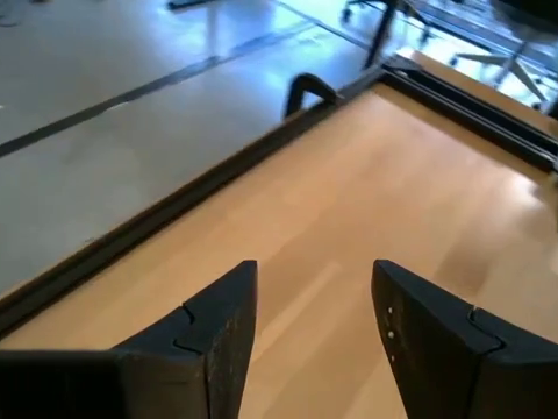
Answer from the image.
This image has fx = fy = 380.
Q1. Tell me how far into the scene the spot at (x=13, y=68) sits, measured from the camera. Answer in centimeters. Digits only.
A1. 198.0

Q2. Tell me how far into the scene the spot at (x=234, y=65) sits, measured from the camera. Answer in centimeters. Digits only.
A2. 237.3

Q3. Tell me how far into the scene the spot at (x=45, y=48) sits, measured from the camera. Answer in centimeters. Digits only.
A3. 215.7

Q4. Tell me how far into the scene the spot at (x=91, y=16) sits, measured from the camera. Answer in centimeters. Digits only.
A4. 247.7

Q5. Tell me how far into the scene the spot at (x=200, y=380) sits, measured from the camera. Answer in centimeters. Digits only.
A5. 5.4

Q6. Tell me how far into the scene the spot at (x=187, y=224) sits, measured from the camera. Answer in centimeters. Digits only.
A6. 39.9

